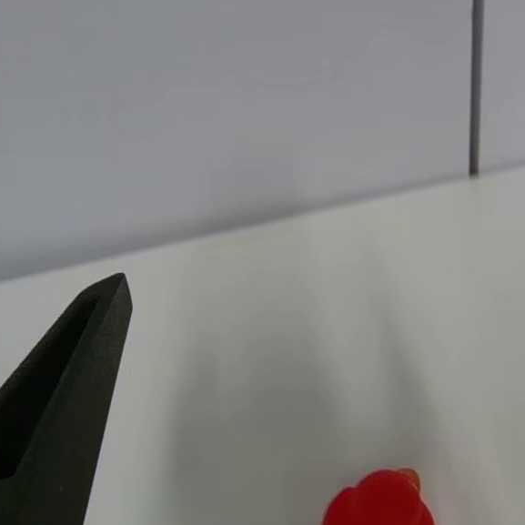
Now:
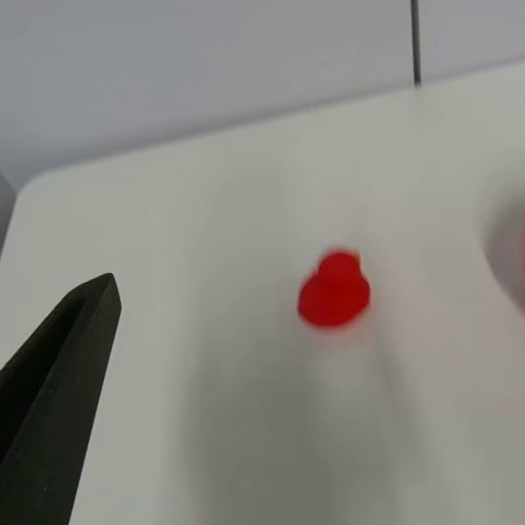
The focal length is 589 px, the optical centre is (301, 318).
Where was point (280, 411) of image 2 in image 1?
out of view
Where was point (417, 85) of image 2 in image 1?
[474, 176]
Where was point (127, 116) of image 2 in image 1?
[87, 218]
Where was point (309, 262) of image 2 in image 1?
[336, 456]
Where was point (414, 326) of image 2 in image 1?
out of view
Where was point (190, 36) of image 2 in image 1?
[169, 119]
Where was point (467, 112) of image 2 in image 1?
out of view
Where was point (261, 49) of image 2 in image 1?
[266, 134]
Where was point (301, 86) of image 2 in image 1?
[318, 180]
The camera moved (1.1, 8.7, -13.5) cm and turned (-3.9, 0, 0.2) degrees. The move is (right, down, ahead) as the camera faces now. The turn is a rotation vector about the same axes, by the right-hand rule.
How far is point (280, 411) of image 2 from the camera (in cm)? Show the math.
In image 1: out of view, so can't triangulate
Depth by eye ~ 35.6 cm
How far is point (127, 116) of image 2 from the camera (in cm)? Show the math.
In image 1: (87, 218)
Lens distortion: small
Without the rotation = (87, 218) rotated by (3.9, 0, -0.2) degrees = (84, 177)
Disparity in y = 177 - 116 = 61 px
Pixels from centre = 177 - 318 = -141 px
Depth = (focal length * move down - pixels from centre * move ahead) / disparity = (589 * 8.7 - (-141) * (-13.5)) / 61 = (5124.3 - 1903.5) / 61 = 3220.8 / 61 = 52.8 cm
